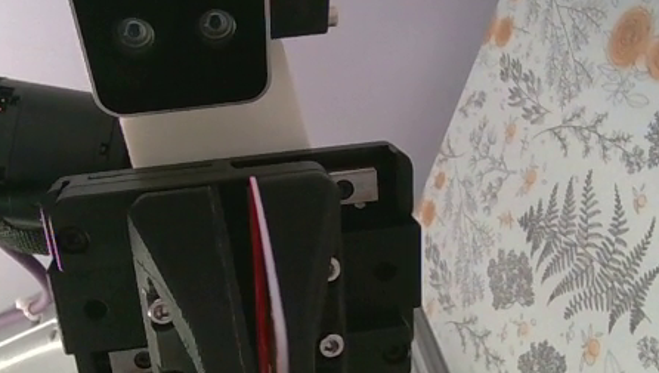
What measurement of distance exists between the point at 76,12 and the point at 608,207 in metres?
0.395

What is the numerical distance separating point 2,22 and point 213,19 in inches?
22.06

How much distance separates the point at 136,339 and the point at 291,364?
8.0cm

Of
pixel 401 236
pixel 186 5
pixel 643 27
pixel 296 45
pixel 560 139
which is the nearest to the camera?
pixel 186 5

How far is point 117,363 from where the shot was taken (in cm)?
17.7

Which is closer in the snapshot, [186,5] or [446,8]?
[186,5]

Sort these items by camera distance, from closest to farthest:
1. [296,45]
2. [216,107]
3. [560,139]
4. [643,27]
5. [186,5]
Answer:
[186,5], [216,107], [643,27], [560,139], [296,45]

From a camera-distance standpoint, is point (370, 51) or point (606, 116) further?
point (370, 51)

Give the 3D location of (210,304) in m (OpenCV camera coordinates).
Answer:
(-0.023, 0.023, 0.121)

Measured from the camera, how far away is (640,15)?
1.461 feet

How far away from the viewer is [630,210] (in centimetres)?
42.2

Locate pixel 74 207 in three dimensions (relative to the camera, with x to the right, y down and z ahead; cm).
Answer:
(-6.3, 0.5, 15.1)

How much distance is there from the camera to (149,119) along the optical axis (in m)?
0.162

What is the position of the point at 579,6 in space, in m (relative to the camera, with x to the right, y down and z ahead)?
(0.191, -0.137, 0.510)

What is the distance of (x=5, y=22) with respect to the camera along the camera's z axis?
602 mm

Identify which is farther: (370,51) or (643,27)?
(370,51)

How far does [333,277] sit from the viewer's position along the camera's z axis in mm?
139

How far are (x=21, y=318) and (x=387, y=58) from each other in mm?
466

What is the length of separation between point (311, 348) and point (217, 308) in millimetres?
20

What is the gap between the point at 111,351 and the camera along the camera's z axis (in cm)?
17.5

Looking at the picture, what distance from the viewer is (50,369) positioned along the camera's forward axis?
13.23 inches

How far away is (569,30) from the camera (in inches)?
20.41

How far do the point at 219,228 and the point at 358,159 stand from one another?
54 millimetres
